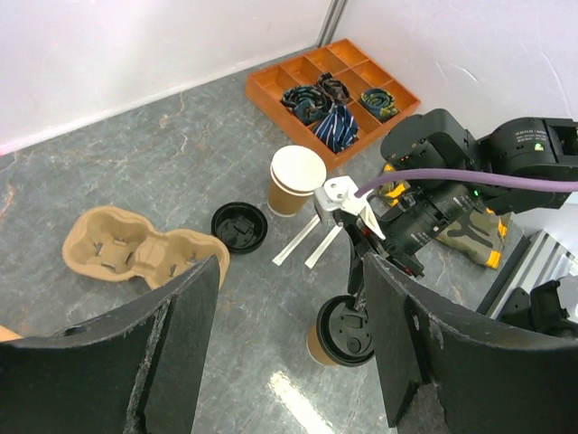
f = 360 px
Are my finger tips less than 80 centimeters off from the round black plastic lid @ (344,334)? True or false? Answer: true
